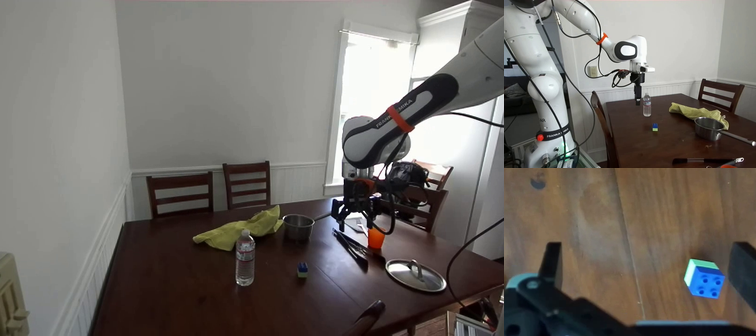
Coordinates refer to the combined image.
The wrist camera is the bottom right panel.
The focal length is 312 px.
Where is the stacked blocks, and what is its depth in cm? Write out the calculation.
Pixel: (706, 283)
Edge pixels: (685, 275), (723, 283)
Apparent size = sqrt((723 - 685)^2 + (283 - 275)^2) = 39 px
Actual size ≈ 5.0 cm
Depth = focal length * actual size / apparent size = 312 * 5.0 / 39 = 40.0 cm
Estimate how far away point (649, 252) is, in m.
0.41
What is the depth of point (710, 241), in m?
0.41
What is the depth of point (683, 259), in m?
0.41
